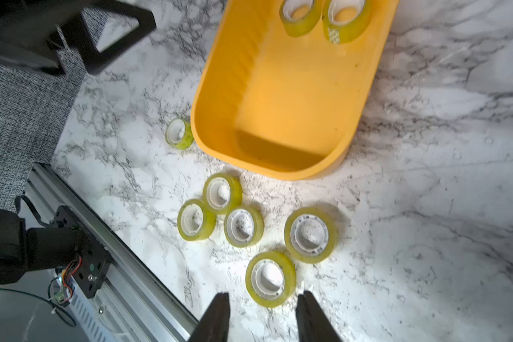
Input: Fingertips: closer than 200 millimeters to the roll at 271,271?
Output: Yes
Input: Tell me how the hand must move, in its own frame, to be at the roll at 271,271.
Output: 7 millimeters right, 90 millimeters down, 104 millimeters forward
